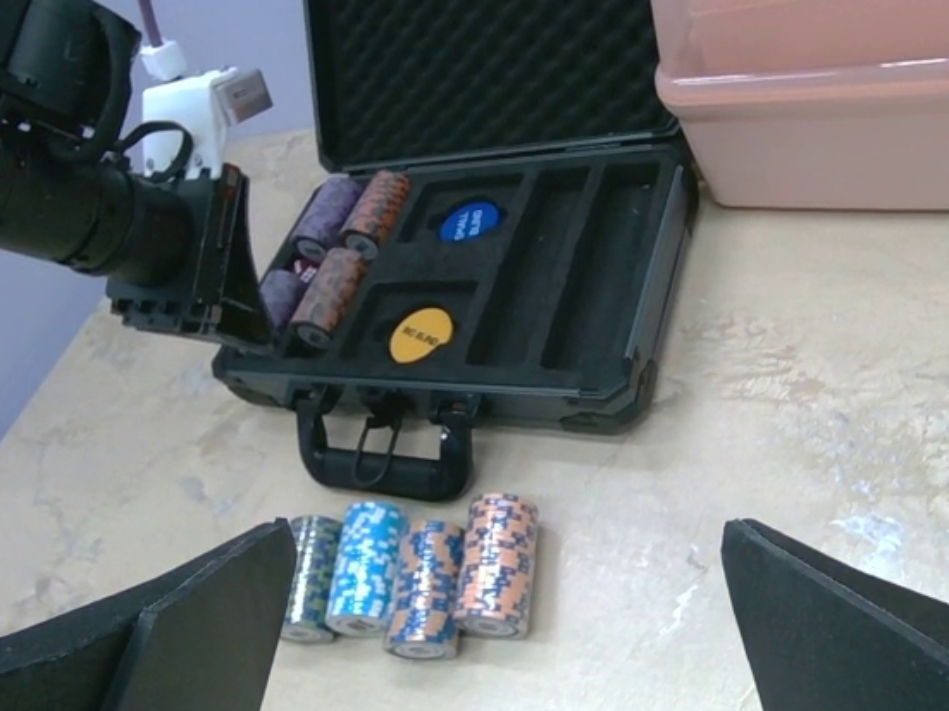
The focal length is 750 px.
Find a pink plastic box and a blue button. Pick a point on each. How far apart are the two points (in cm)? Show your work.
Pink plastic box: pixel (915, 66), depth ≈ 37.4 cm
Blue button: pixel (472, 217), depth ≈ 57.3 cm
Difference in the image plane ≈ 24.0 cm
Depth difference = 57.3 - 37.4 = 19.9 cm
Straight-line distance = √(difference in the image plane² + depth difference²) = √(24.0² + 19.9²) = 31.2 cm
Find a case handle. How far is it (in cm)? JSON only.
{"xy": [386, 474], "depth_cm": 47.6}
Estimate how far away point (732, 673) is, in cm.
35.3
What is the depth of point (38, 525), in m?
0.615
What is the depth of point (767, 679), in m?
0.121
